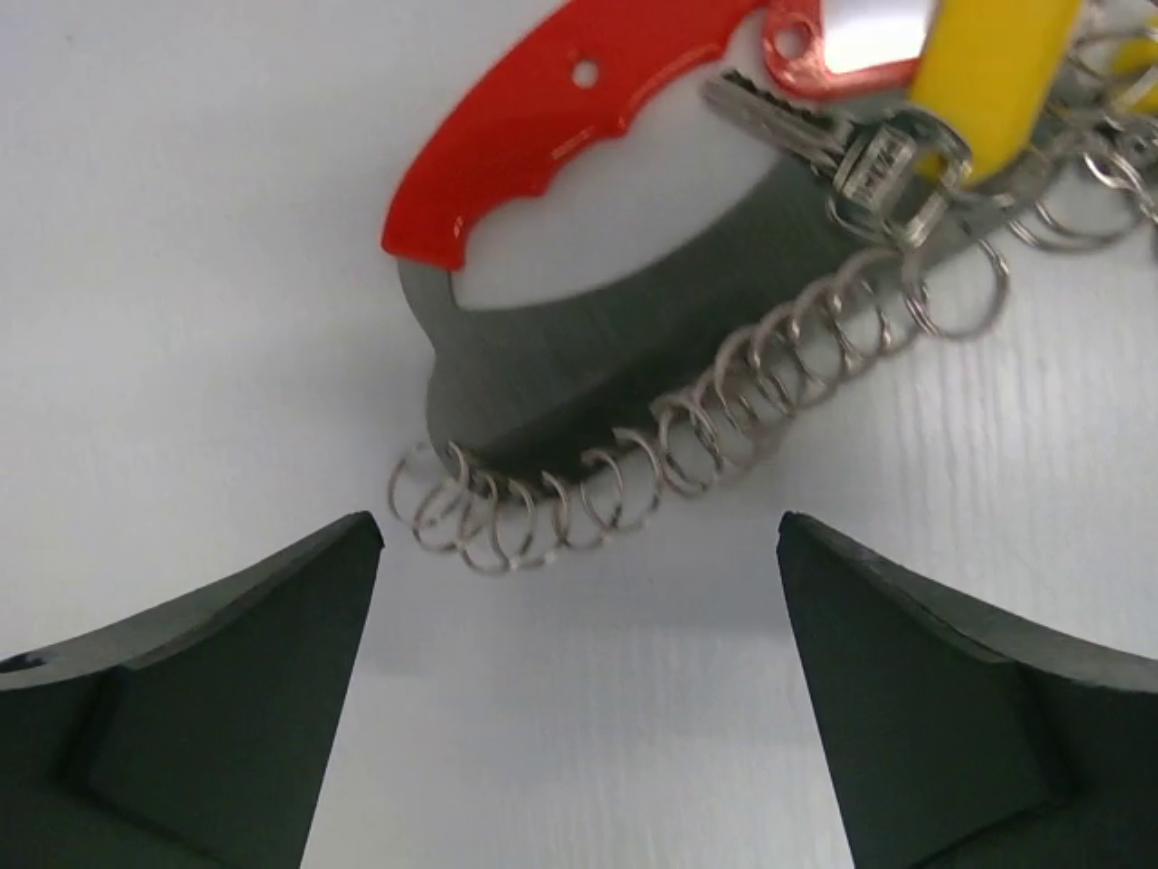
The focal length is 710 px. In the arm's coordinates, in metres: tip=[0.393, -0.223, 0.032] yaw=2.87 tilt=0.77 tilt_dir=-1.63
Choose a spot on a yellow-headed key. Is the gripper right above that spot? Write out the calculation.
Yellow-headed key: pixel (996, 75)
Spot straight below the gripper: (592, 507)
Offset right in the picture ≈ 0.078 m
Offset up in the picture ≈ 0.086 m
Picture right, in the arm's axes = (cos(yaw), sin(yaw)) = (cos(2.87), sin(2.87)) = (-0.963, 0.268)
Picture up, in the arm's axes = (-sin(yaw), cos(yaw)) = (-0.268, -0.963)
Move = offset right * picture right + offset up * picture up = 0.078 * (-0.963, 0.268) + 0.086 * (-0.268, -0.963) = (-0.098, -0.062) m
New position = tip + move = (0.393, -0.223) + (-0.098, -0.062) = (0.295, -0.285) m
Distance to move = sqrt((-0.098)^2 + (-0.062)^2) = 0.116 m
Lined up (within 0.02 m)? 0.116 >= 0.02, so no
